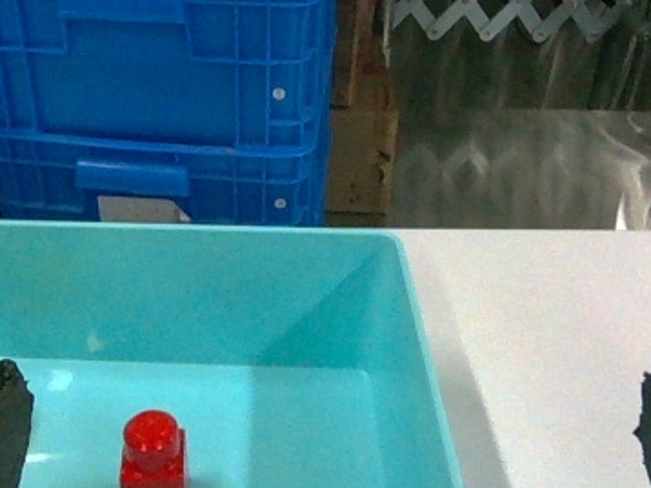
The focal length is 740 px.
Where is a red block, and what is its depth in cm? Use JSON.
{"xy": [153, 483], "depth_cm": 34.6}
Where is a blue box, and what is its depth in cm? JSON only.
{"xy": [279, 341], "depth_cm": 45.4}
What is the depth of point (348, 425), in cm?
42.2
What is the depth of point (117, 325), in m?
0.453
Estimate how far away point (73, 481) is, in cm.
38.7
